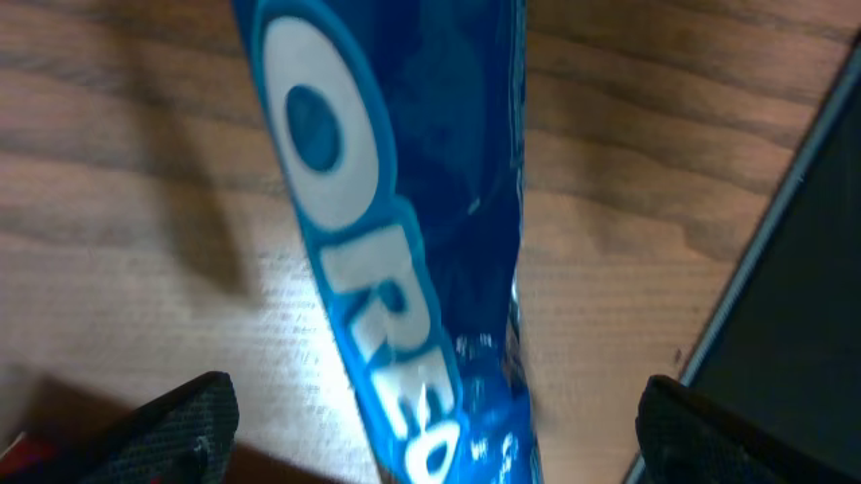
[INFO] the blue Oreo packet at 386,74 up/down offset (gripper frame): 6.7 centimeters up
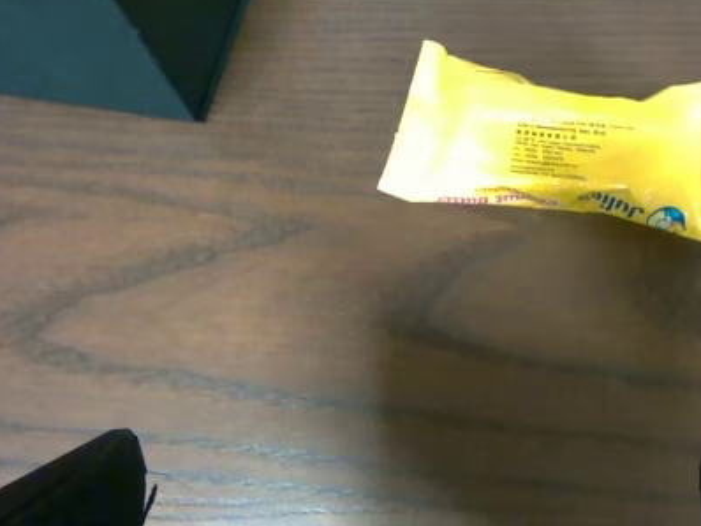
[INFO] the box at 99,30 up/down offset (gripper frame): 6.3 centimeters up
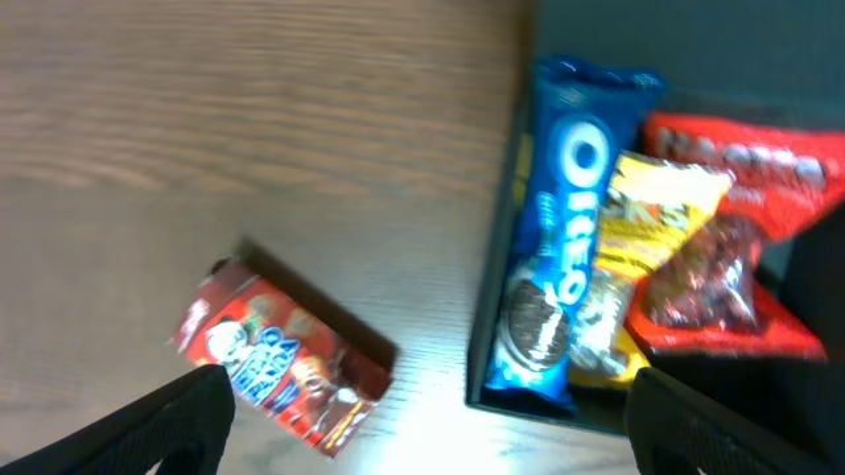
[INFO] the blue packet at 594,99 up/down offset (gripper frame): 4.3 centimeters up
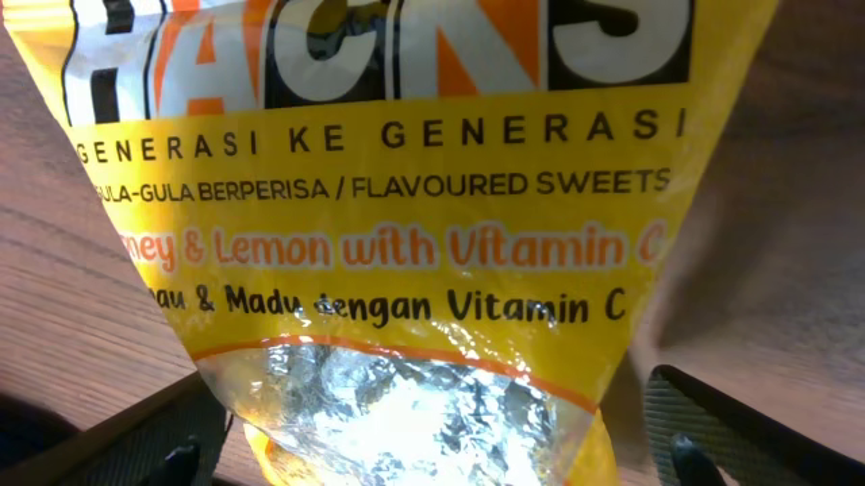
[INFO] the packet at 395,173 up/down offset (gripper frame): 5.5 centimeters up
